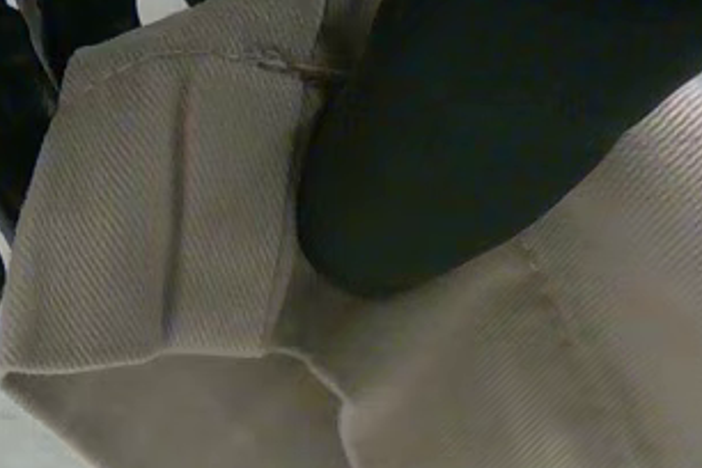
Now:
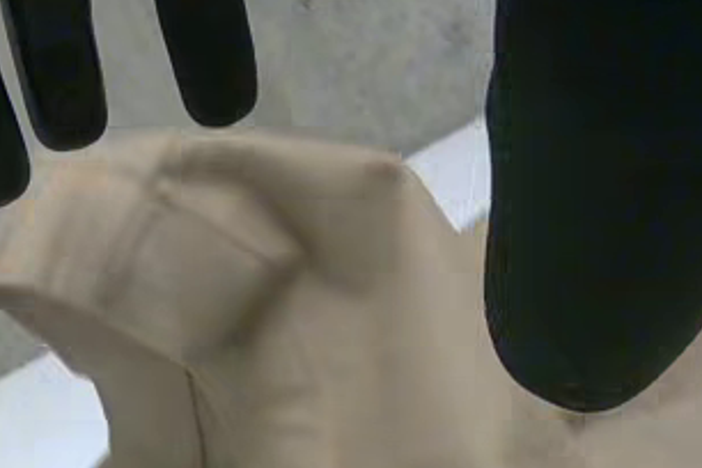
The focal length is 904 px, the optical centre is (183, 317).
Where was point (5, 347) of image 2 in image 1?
out of view
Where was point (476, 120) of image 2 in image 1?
hidden
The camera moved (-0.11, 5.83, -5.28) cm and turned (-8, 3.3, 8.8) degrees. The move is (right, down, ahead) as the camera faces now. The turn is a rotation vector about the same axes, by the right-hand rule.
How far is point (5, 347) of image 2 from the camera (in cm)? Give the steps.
Match in image 1: out of view, so can't triangulate
Depth by eye ≈ 69.8 cm
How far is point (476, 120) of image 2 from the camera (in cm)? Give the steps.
Match in image 1: hidden, so can't triangulate
Depth by eye ≈ 76.2 cm
